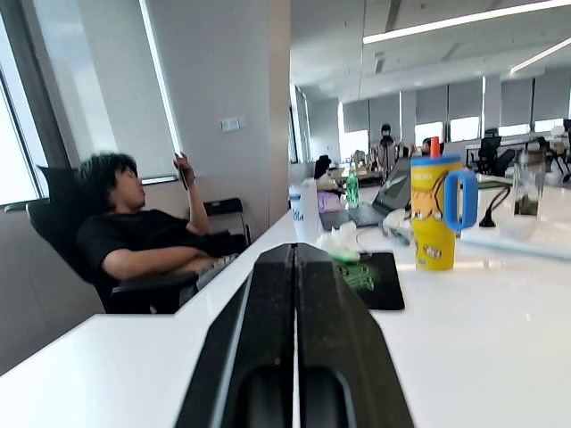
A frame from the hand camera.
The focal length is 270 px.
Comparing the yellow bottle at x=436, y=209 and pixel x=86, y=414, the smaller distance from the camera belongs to pixel x=86, y=414.
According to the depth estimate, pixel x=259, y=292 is 6.7 cm from the camera.
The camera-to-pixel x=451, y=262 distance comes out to 53.0 cm.
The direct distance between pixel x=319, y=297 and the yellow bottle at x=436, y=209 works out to 50.5 cm.
